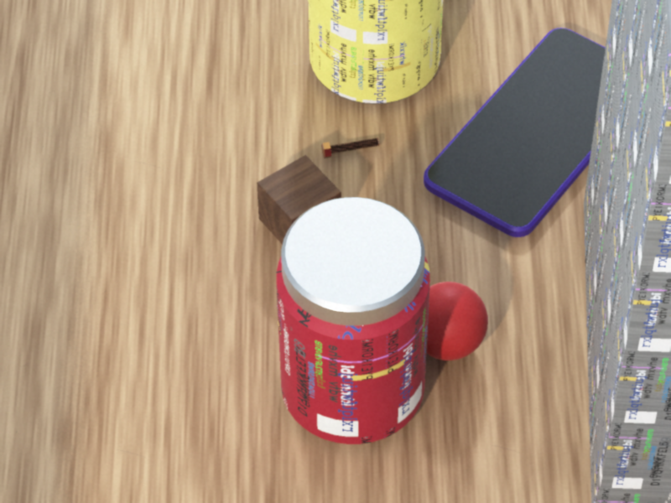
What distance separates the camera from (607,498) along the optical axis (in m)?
1.01

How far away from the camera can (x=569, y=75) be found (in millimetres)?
1203

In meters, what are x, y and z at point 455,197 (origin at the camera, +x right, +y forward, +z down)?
(0.065, 1.152, -0.029)

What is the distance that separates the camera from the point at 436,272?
1.13 metres

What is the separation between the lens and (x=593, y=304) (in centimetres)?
107.4

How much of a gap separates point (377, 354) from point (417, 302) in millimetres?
30

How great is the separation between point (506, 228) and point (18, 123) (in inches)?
10.98

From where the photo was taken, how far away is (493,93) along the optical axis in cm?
119.8

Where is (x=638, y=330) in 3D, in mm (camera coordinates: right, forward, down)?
(127, 900, 33)

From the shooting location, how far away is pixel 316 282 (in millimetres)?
983

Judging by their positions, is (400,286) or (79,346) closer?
(400,286)

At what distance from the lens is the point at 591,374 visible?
3.509 feet

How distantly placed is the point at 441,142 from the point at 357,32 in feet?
0.27

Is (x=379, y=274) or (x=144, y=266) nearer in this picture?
(x=379, y=274)

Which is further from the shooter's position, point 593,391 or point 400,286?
point 593,391

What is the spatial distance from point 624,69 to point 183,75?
13.21 inches

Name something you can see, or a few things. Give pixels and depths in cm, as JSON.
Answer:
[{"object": "ball", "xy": [455, 321], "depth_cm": 106.8}, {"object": "phone", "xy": [525, 137], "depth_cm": 117.6}]

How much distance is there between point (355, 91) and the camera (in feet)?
3.91
